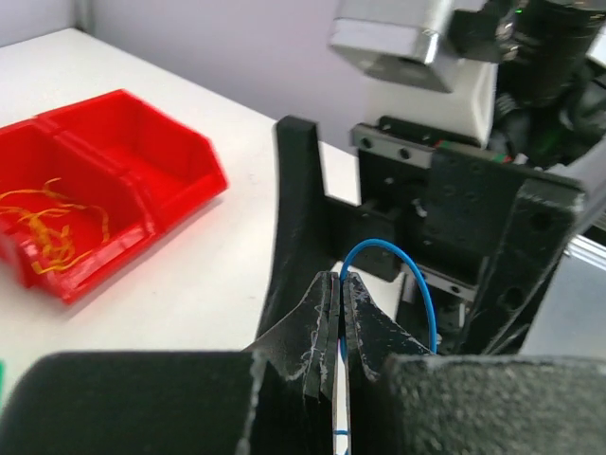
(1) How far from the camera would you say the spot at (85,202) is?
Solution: Approximately 0.482 m.
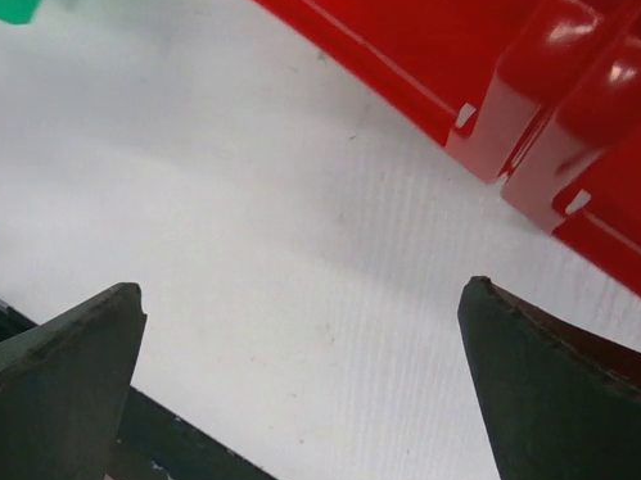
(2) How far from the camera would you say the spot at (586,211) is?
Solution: Approximately 0.122 m.
